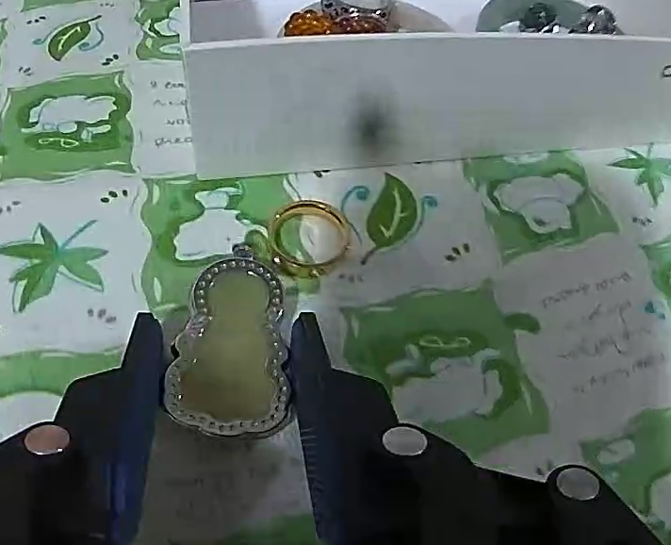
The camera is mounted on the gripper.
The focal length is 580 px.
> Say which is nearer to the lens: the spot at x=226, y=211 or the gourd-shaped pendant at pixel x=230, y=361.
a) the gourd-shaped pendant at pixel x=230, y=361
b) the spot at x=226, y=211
a)
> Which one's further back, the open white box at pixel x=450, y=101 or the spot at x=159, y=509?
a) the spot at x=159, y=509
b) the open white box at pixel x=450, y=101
b)
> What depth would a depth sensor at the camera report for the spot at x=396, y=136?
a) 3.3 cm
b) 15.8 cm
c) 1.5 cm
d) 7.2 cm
b)
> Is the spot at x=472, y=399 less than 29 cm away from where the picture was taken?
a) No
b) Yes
b)
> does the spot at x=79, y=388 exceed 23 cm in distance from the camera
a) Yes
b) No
b)
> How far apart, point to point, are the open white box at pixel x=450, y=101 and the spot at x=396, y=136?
1.8 cm
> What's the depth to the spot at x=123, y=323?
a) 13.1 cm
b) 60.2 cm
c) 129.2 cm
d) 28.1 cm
a)
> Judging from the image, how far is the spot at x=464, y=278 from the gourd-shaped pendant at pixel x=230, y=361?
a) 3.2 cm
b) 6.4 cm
b)
